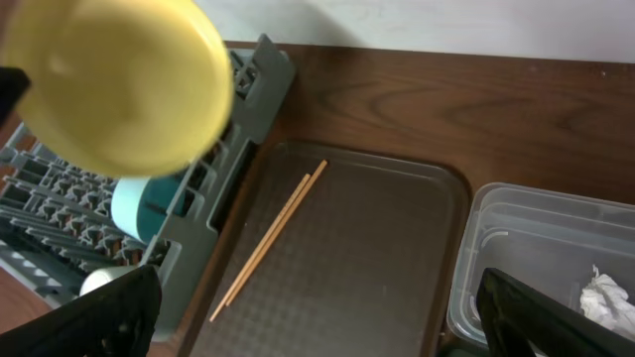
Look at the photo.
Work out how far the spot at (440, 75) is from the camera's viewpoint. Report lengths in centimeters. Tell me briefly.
The range from the camera to the spot at (440, 75) is 46.5 centimeters.
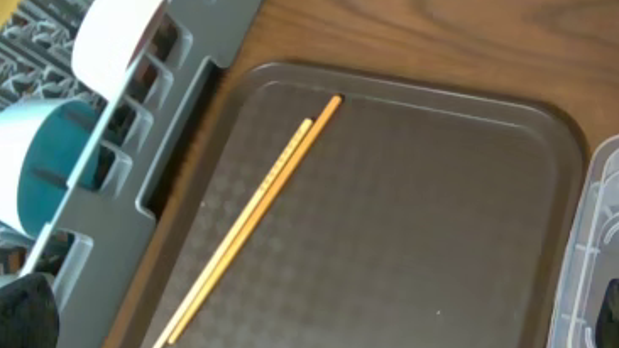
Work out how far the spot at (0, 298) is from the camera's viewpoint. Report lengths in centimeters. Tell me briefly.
The range from the camera to the spot at (0, 298) is 8.6 centimeters.
